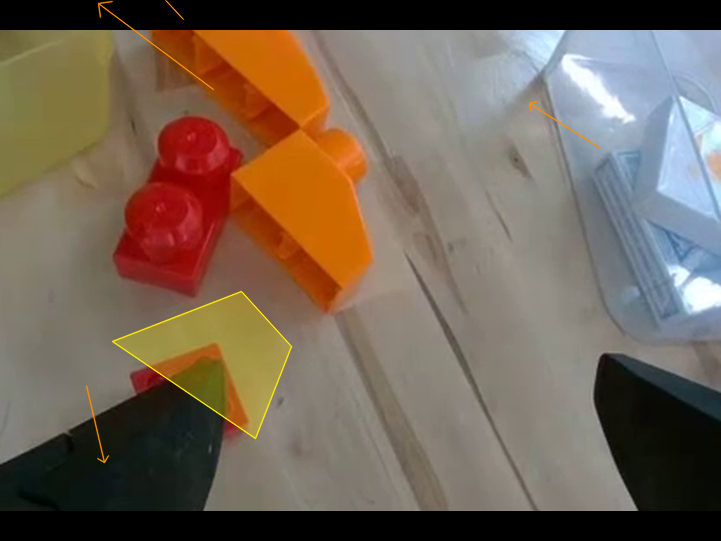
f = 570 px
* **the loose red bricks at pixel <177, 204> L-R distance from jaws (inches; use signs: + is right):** -3
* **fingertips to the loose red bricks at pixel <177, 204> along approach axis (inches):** 4
